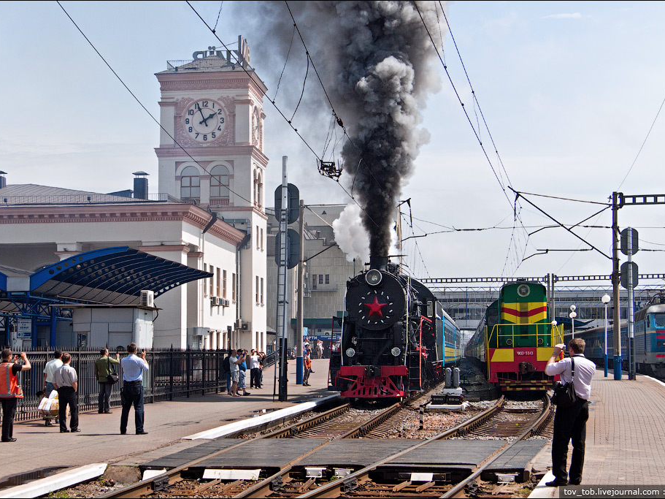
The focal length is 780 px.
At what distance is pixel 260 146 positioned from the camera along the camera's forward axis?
57622 millimetres

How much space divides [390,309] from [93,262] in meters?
8.45

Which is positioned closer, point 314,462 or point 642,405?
point 314,462

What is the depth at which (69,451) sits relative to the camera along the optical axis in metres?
11.9

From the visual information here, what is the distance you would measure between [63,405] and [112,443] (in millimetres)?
2066

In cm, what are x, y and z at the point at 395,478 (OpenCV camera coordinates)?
(79, 288, 981)

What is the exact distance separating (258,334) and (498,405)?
4096 centimetres

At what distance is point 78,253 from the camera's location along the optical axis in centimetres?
1758

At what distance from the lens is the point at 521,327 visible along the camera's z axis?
22393 millimetres

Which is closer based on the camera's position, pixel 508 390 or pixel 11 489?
pixel 11 489

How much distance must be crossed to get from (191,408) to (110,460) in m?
8.76

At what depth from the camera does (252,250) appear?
56.6m

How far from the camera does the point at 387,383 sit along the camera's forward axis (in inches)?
759

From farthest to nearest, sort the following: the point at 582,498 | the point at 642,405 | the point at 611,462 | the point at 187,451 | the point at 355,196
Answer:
the point at 355,196
the point at 642,405
the point at 187,451
the point at 611,462
the point at 582,498

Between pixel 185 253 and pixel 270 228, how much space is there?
1296 inches

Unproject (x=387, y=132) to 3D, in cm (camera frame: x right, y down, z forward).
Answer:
(152, -325, 2166)

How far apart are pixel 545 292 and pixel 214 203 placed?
120 feet

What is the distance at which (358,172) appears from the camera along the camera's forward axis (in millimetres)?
22078

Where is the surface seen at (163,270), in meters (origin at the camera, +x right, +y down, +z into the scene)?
(-6.17, 0.77, 28.51)

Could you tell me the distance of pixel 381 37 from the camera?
2133 centimetres

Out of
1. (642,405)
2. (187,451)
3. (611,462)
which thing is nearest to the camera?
(611,462)

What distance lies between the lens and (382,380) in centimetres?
1930
